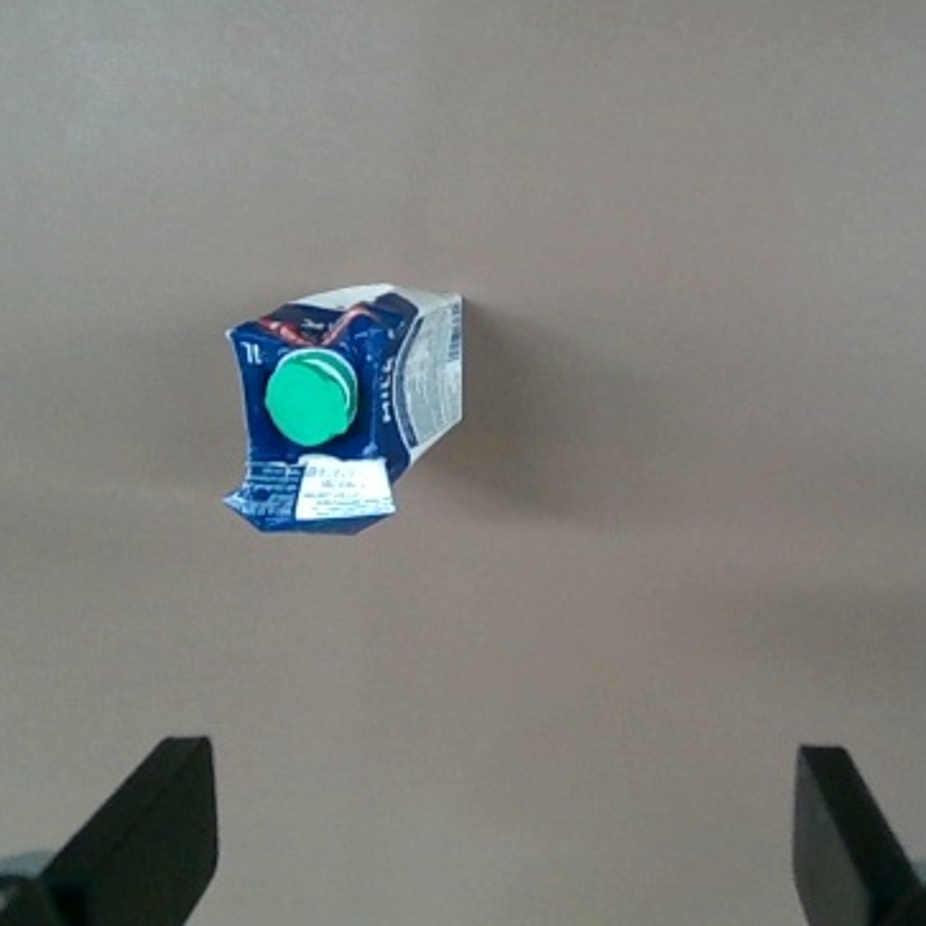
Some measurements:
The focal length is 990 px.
the green cap near x=309, y=399 width, estimated (meters): 0.033
